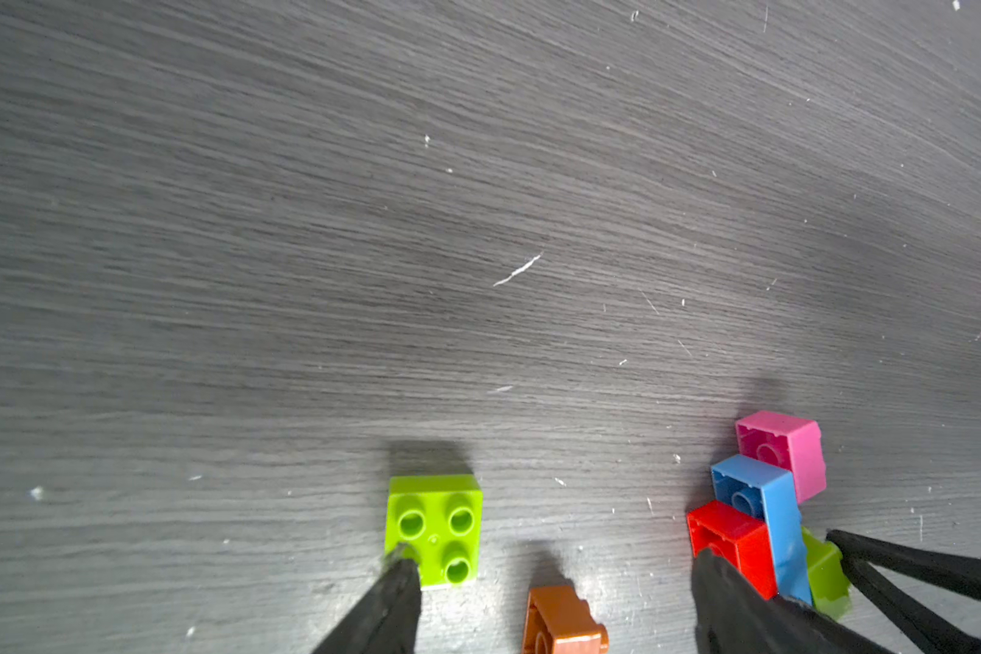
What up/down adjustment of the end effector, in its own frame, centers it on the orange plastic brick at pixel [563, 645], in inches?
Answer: The up/down offset of the orange plastic brick at pixel [563, 645] from the tool axis, in gripper coordinates, is 2.3 in down.
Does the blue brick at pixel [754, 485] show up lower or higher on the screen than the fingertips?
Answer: In the image, the blue brick at pixel [754, 485] appears higher than the fingertips.
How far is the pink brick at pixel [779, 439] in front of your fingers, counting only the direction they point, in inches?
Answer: Along the tool axis, the pink brick at pixel [779, 439] sits beyond the tool tip by 3.4 in.
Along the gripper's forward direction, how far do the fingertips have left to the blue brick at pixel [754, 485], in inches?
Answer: The approach depth from the fingertips to the blue brick at pixel [754, 485] is about 2.8 in.
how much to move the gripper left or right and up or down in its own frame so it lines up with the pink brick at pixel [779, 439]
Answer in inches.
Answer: The alignment correction needed for the pink brick at pixel [779, 439] in gripper coordinates is 4.1 in right and 1.1 in down.
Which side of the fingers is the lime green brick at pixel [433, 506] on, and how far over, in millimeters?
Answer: The lateral shift required before the jaws line up with the lime green brick at pixel [433, 506] is 38 mm left.
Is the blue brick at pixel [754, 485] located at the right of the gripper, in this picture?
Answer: yes
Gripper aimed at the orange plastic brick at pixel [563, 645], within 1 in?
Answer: no
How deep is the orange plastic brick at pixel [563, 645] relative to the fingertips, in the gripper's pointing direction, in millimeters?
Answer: In the pointing direction, the distance still to close between the jaws and the orange plastic brick at pixel [563, 645] is 21 mm.
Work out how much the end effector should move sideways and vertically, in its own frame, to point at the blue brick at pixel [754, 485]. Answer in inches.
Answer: The sideways and vertical offset from the gripper's axis to the blue brick at pixel [754, 485] is 3.5 in right and 1.5 in down.
